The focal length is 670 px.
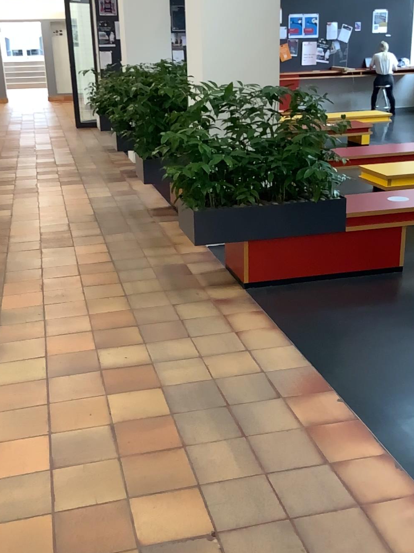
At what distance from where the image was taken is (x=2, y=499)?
7.66 feet

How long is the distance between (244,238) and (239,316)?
0.53 m

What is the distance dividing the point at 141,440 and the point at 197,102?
2.39 m

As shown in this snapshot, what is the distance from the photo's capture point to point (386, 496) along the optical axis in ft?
7.58

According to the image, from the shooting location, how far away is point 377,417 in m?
2.80

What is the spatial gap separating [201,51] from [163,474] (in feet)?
10.6

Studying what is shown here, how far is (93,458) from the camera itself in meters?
2.56

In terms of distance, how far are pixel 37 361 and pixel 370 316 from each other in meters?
1.84

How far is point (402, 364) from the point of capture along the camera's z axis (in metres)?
3.24

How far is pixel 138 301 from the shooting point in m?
4.09

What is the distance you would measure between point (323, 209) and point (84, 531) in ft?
8.78

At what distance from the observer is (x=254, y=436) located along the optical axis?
2688 mm

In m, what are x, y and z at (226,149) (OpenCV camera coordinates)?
(0.12, -0.77, 4.06)

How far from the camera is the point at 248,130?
4.13 metres

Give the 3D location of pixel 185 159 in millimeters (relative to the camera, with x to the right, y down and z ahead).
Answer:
(-133, -720, 4101)

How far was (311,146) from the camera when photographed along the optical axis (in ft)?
13.5

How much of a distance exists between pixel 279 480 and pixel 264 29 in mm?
3438

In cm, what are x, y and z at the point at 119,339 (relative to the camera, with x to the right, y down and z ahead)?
(-47, 33, 359)
